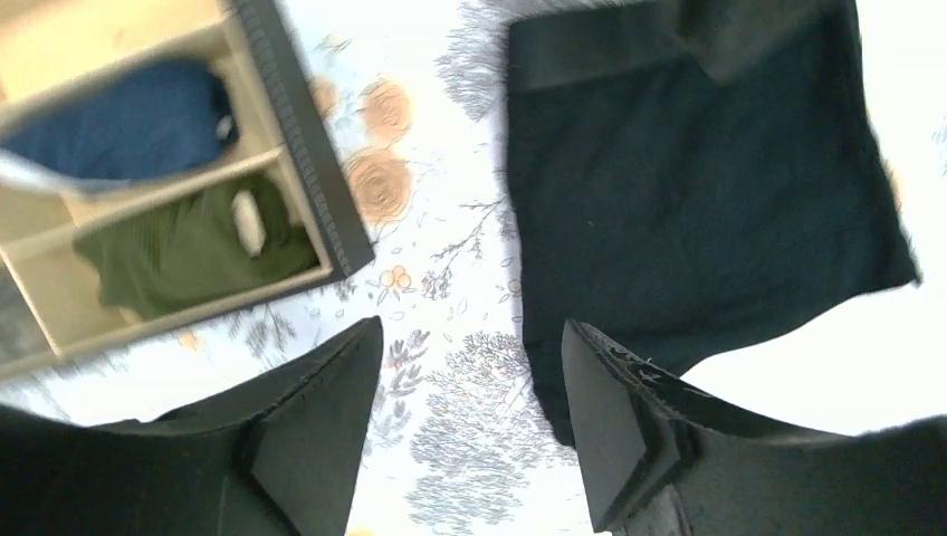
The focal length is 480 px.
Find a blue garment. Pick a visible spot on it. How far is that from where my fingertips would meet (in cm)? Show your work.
Where the fingertips would meet: at (468, 333), depth: about 14.9 cm
Blue garment: at (136, 133), depth: about 21.6 cm
Ahead = object depth - fingertip depth = 21.6 - 14.9 = 6.7 cm
Right of the fingertips: about -15.2 cm
Down from the fingertips: about -8.2 cm
Total distance = sqrt(ahead^2 + right^2 + down^2) = sqrt(6.7^2 + (-15.2)^2 + (-8.2)^2) = 18.5 cm
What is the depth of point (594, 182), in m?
0.240
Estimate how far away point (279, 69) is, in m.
0.222
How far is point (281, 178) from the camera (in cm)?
26.0
